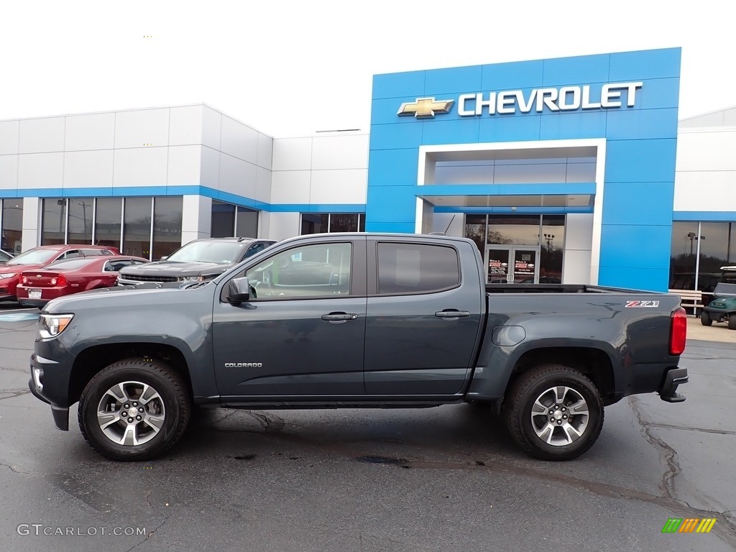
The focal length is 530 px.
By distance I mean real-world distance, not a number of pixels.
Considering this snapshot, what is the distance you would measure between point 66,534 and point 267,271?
2240mm

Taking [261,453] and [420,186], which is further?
[420,186]

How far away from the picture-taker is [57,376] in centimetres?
415

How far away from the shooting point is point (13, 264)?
13438 mm

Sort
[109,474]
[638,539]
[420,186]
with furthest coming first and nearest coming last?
[420,186], [109,474], [638,539]

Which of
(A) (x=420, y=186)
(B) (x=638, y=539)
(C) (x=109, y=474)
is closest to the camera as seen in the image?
(B) (x=638, y=539)

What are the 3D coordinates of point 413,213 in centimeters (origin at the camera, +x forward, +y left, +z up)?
(1777, -152, 209)

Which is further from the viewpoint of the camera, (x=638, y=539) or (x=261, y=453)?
(x=261, y=453)

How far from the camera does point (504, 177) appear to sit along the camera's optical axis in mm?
18250

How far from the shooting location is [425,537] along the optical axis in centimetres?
323

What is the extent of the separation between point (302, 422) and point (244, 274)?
1.85 metres

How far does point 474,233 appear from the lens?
1953cm

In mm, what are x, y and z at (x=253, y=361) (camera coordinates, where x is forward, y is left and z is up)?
(4223, 907, -679)

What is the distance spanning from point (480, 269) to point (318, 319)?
1473 mm

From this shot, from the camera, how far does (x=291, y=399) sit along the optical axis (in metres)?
4.30

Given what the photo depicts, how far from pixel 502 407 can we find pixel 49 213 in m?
22.1

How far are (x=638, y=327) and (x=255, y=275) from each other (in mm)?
3240

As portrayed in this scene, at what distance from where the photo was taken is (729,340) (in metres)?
12.8

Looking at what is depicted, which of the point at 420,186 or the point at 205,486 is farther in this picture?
the point at 420,186

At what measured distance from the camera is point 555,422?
451 centimetres

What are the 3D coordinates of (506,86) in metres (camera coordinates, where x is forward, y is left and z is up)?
(17.02, -4.41, 6.03)

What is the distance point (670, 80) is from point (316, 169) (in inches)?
497

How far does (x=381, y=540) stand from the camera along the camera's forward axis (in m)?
3.17
